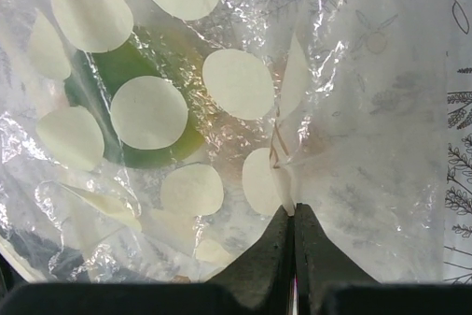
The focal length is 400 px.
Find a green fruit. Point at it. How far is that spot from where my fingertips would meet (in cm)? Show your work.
Where the fingertips would meet: at (295, 214), depth ~ 14.9 cm
Green fruit: at (155, 56), depth ~ 16.0 cm
Ahead = object depth - fingertip depth = 16.0 - 14.9 = 1.1 cm
Right of the fingertips ~ -5.6 cm
Down from the fingertips ~ -6.1 cm
Straight-line distance = sqrt(ahead**2 + right**2 + down**2) = sqrt(1.1**2 + (-5.6)**2 + (-6.1)**2) = 8.4 cm
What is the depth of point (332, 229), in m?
0.21
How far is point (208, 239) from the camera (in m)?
0.19
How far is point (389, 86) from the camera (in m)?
0.18
